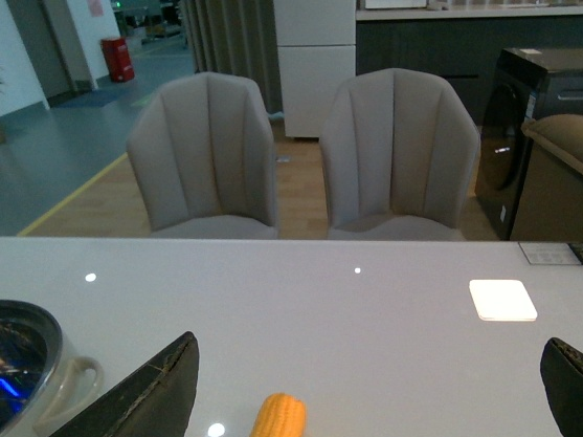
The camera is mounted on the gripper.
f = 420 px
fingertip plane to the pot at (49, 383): 178mm
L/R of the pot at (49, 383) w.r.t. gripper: Left
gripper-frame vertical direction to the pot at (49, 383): Down
